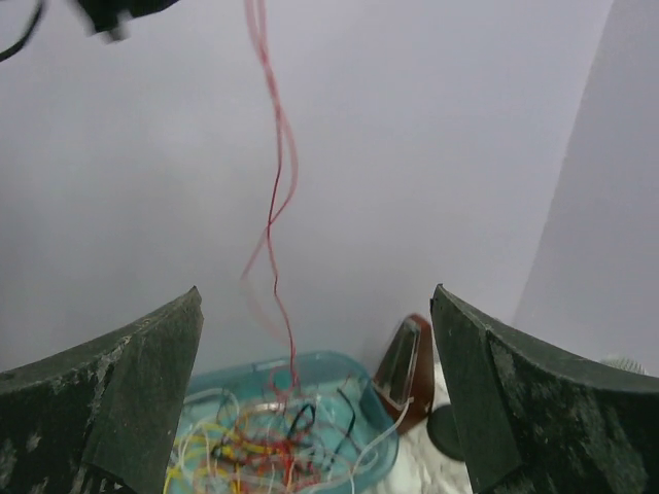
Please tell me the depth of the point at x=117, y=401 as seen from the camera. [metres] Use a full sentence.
The range from the camera to the point at x=117, y=401 is 0.090 metres.
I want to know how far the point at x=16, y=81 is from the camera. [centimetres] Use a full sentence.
The point at x=16, y=81 sits 44.6 centimetres from the camera.
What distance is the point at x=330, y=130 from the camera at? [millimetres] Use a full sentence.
The estimated depth of the point at x=330, y=130 from the camera is 570 millimetres.
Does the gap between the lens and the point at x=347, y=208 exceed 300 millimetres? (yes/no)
yes
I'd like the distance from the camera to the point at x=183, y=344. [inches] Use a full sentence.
The point at x=183, y=344 is at a depth of 5.1 inches.
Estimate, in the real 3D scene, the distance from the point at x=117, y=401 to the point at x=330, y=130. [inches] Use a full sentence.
The point at x=330, y=130 lies at a distance from the point at x=117, y=401 of about 20.6 inches.
